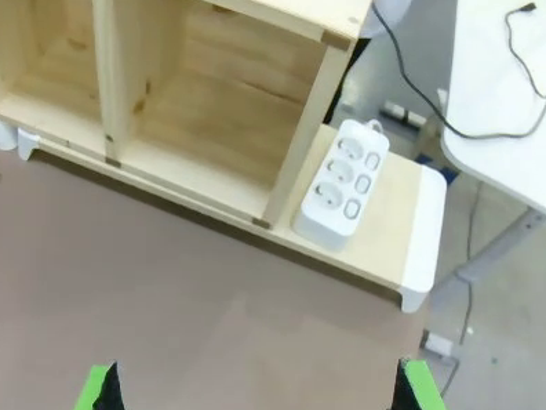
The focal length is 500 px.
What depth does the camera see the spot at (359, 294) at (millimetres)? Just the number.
619

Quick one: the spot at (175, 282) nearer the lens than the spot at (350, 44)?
Nope

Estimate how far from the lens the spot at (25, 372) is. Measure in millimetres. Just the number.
476

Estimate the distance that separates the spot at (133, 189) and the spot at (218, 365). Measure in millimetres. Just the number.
249

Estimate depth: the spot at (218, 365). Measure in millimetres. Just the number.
533

